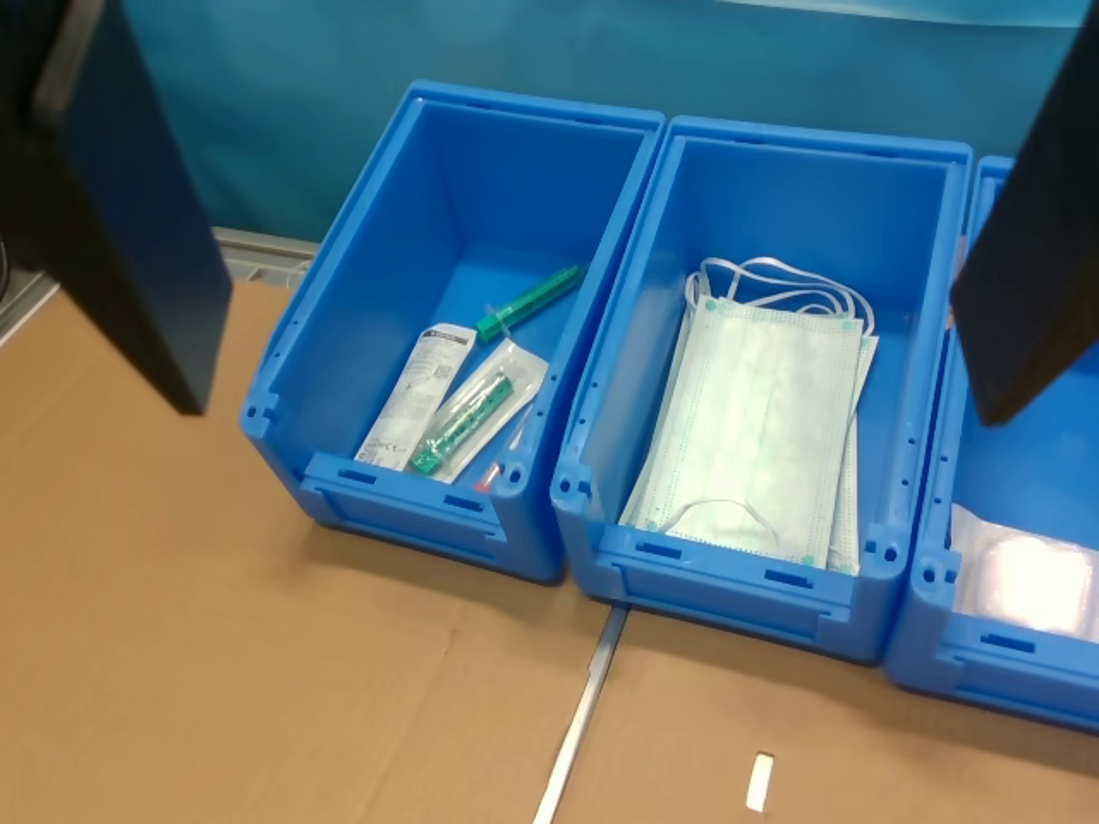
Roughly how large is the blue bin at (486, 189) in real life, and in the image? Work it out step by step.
Physical span ≈ 26.0 cm
Opposite edges: (391, 538), (493, 92)
Apparent span = √((493 - 391)² + (538 - 92)²) = 458 px
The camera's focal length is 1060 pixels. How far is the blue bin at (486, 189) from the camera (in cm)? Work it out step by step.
Distance = focal length × physical span / apparent span = 1060 × 26.0 / 458 = 60.2 cm
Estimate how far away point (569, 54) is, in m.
0.703
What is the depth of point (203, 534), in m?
0.601
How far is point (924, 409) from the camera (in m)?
0.449
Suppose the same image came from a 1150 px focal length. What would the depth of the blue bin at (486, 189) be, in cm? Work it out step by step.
Distance = focal length × physical span / apparent span = 1150 × 26.0 / 458 = 65.3 cm
